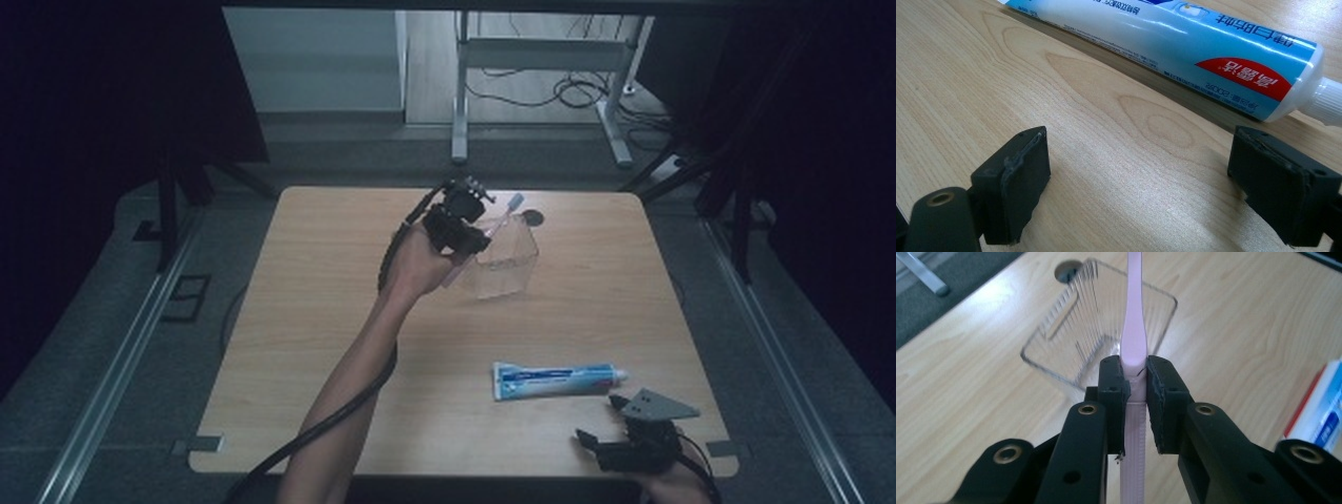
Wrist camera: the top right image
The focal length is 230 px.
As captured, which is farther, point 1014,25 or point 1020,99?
point 1014,25

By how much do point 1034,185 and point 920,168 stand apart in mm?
71

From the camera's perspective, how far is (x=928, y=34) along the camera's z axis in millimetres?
157

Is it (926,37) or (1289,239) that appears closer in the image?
(1289,239)

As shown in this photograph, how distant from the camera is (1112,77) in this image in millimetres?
134

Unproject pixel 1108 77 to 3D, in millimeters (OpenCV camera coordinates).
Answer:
(-6, -28, 134)

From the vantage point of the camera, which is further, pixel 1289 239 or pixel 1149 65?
pixel 1149 65

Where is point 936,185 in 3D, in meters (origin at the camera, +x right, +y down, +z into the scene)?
(-0.082, 0.027, 0.102)

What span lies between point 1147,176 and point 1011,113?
78 millimetres

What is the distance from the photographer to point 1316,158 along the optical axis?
108 mm

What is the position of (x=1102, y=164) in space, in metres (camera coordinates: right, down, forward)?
(-0.007, 0.018, 0.106)

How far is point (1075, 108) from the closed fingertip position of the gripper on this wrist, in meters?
0.037

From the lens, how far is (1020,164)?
0.067m

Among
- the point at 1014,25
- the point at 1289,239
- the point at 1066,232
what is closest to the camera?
the point at 1289,239

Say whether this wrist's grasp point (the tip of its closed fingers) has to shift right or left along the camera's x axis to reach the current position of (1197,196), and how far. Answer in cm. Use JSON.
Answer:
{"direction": "right", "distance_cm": 2.5}

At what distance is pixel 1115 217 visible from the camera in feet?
0.309

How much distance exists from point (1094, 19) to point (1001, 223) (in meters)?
0.110

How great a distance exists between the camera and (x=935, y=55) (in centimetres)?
14.6

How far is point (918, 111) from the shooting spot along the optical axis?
0.123 meters

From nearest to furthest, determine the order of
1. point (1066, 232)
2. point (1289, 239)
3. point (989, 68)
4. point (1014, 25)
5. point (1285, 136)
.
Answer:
point (1289, 239)
point (1066, 232)
point (1285, 136)
point (989, 68)
point (1014, 25)

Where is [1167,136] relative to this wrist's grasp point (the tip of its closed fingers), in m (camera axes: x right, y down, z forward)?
(0.015, -0.001, 0.002)

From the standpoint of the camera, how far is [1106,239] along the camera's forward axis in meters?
0.090

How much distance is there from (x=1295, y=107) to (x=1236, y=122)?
0.026m

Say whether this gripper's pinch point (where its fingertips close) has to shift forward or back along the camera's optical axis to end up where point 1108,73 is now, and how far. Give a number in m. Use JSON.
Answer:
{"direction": "forward", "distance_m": 0.024}

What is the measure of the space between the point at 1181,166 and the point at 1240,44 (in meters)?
0.059

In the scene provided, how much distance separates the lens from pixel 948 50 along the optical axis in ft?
0.486

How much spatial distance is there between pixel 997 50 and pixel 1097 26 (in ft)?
0.229
